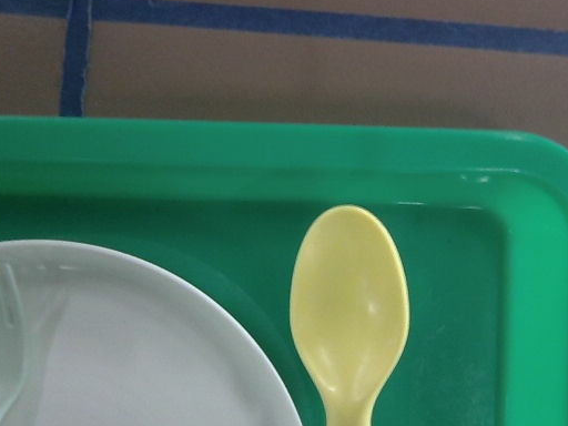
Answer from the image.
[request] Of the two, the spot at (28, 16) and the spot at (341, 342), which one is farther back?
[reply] The spot at (28, 16)
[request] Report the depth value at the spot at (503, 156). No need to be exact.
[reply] 16 centimeters
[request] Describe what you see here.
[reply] A green tray holding a yellow spoon and part of a white plate sits on a brown surface marked with blue tape, with a pale utensil partly visible at the left edge.
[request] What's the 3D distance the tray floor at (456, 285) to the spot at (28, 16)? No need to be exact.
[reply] 19 centimeters
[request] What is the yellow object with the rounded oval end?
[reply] It is a spoon.
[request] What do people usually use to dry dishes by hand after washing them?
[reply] A dish towel
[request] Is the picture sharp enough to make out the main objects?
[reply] Yes, it is a little soft and grainy, but the main objects are easy to make out.
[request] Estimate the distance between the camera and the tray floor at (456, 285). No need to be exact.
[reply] 19 centimeters
